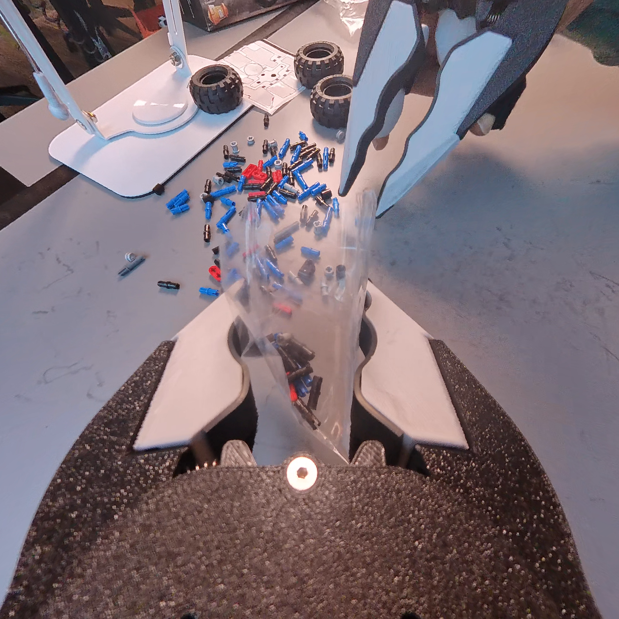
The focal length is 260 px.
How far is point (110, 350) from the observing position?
0.609ft

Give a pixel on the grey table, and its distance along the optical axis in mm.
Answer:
(502, 301), 179 mm

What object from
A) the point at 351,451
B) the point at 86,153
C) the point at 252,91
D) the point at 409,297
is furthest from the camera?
the point at 252,91

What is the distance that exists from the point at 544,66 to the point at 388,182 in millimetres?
295

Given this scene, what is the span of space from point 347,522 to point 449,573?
0.02 metres

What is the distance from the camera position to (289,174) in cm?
24.2

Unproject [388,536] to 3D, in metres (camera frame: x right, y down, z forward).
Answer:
(0.013, 0.038, 0.044)

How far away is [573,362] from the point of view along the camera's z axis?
15.9 centimetres

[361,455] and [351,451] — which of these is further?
[351,451]

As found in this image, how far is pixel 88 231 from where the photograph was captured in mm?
236

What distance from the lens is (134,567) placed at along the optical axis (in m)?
0.04

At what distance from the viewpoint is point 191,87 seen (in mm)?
275

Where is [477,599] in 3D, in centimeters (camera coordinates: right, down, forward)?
(2.5, 4.2, 3.8)

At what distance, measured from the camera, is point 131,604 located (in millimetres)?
37

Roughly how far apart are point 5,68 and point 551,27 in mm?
3435

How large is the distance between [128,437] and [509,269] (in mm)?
234

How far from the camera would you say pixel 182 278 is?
8.16 inches

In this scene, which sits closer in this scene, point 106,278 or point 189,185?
point 106,278

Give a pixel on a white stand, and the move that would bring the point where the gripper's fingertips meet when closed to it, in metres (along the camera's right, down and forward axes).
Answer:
(134,140), offset (-0.189, -0.168, 0.128)

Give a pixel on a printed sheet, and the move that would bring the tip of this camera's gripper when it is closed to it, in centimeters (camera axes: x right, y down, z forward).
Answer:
(264, 75), offset (-5.4, -27.0, 16.3)
